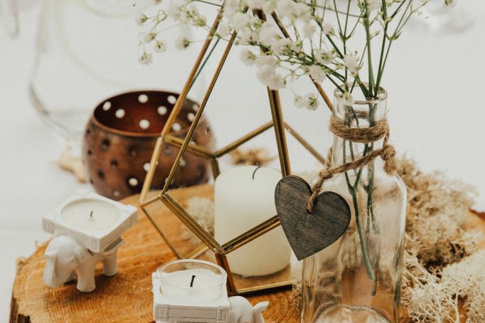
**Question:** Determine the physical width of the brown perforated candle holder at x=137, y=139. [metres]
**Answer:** 0.100 m

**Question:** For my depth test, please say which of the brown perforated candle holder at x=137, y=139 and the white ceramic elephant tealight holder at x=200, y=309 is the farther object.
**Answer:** The brown perforated candle holder

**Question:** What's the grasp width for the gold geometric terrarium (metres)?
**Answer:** 0.118 m

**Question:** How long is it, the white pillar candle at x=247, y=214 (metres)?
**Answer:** 0.074 m

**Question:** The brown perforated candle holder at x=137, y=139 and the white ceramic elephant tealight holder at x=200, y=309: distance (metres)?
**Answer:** 0.247 m

